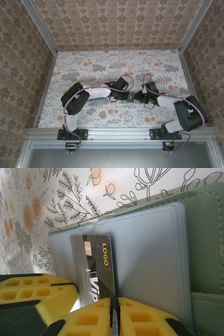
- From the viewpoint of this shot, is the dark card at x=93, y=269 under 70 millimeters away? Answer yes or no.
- No
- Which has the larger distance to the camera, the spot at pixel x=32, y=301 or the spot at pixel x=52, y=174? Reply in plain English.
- The spot at pixel x=52, y=174 is further away.
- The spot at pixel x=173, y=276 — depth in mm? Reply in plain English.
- It's roughly 65 millimeters from the lens.
